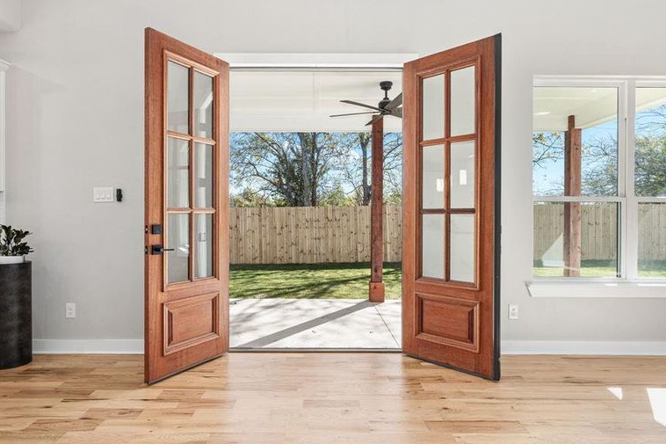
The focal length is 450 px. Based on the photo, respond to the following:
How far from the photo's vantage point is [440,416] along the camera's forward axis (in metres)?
2.52

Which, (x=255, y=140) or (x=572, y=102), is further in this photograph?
(x=255, y=140)

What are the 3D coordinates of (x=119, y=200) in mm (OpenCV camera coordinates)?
(-1760, -173, 3633)

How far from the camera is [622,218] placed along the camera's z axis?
382cm

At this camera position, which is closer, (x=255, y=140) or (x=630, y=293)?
(x=630, y=293)

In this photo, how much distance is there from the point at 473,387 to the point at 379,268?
3.21 m

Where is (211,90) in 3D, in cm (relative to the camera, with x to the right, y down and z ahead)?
(-96, -103, 349)

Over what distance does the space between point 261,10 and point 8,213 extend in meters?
2.69

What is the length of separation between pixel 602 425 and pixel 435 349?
3.93ft

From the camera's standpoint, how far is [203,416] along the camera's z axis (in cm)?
249

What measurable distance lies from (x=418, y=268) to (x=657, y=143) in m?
2.34

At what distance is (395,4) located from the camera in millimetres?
3710

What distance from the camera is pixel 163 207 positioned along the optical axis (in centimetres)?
303

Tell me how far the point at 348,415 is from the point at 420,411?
1.40 feet

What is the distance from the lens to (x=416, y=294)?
3566 millimetres

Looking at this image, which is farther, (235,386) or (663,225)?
(663,225)

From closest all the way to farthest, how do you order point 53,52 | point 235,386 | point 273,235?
point 235,386 → point 53,52 → point 273,235

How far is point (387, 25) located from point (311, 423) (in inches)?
121

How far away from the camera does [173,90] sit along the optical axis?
3164 mm

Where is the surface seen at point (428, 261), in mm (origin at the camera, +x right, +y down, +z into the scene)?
(751, 314, 3537)

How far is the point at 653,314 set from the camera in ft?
12.3

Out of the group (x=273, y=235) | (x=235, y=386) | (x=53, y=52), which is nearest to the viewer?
(x=235, y=386)

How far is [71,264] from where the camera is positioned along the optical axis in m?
3.64
